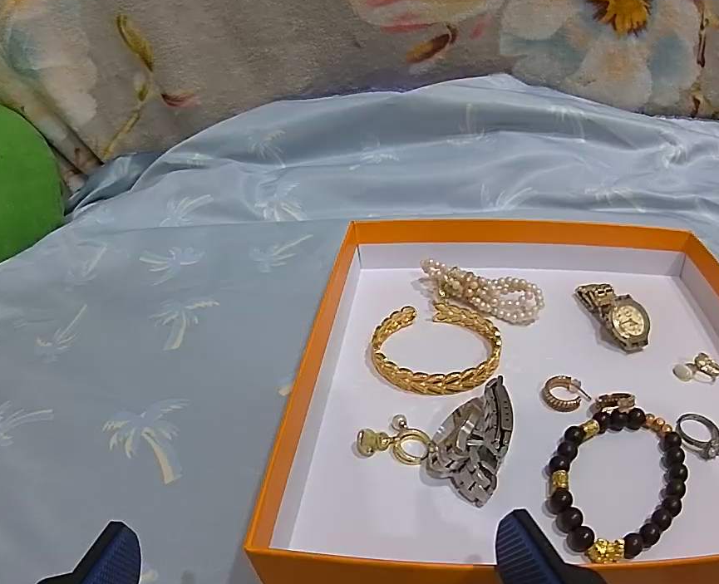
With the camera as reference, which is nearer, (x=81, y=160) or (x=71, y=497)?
(x=71, y=497)

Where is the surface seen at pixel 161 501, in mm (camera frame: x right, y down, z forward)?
(-74, 77, 170)

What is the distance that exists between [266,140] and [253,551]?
1.297ft

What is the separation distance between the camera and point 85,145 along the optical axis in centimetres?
52.1

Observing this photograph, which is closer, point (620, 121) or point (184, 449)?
point (184, 449)

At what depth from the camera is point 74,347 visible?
273 mm

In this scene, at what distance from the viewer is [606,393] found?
0.199m

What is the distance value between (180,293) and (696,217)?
0.385 metres

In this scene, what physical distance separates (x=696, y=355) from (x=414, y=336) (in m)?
0.144

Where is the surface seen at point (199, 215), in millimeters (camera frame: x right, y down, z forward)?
(-132, -67, 412)

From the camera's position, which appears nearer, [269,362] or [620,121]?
[269,362]

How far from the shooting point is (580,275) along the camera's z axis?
0.279 m

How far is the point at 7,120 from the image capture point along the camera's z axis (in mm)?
463

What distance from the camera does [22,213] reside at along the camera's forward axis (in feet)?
1.422

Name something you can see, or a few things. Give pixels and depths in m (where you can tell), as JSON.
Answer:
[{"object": "gold bangle", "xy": [435, 353]}, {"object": "orange box lid", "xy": [306, 374], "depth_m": 0.188}, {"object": "pearl bracelet", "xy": [489, 291]}, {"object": "gold watch", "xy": [618, 316], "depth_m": 0.225}, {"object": "silver watch", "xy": [468, 453], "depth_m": 0.166}, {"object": "silver ring", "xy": [701, 436]}]

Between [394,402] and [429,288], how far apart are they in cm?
8.8

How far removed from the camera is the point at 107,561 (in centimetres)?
7.8

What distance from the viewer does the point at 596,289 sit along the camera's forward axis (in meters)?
0.248
